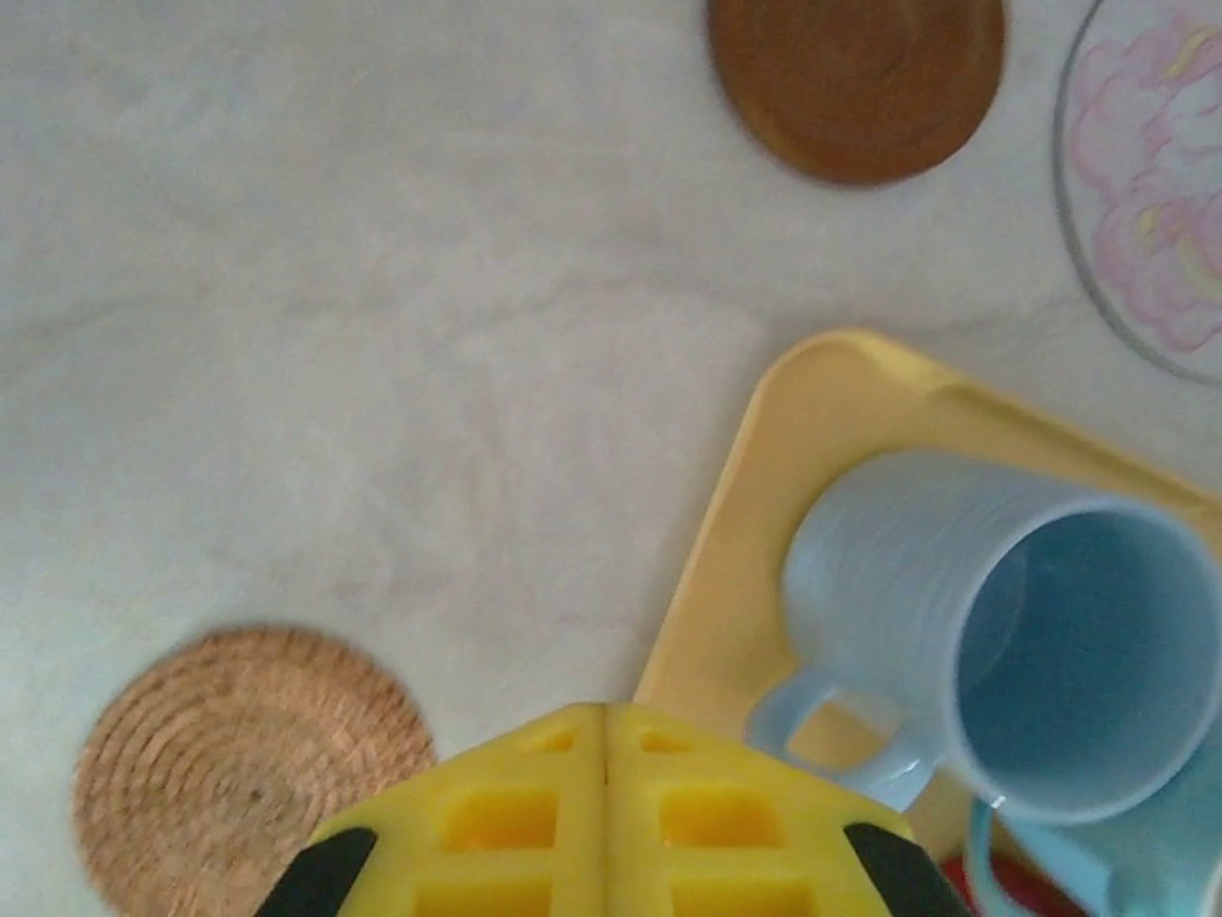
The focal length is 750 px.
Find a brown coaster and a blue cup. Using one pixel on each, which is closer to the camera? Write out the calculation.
Brown coaster: pixel (260, 730), depth ≈ 23.3 cm
Blue cup: pixel (1028, 616), depth ≈ 27.4 cm
Depths: 23.3 < 27.4
Closer: brown coaster
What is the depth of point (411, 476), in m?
0.241
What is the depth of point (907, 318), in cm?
27.5
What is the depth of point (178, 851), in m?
0.231
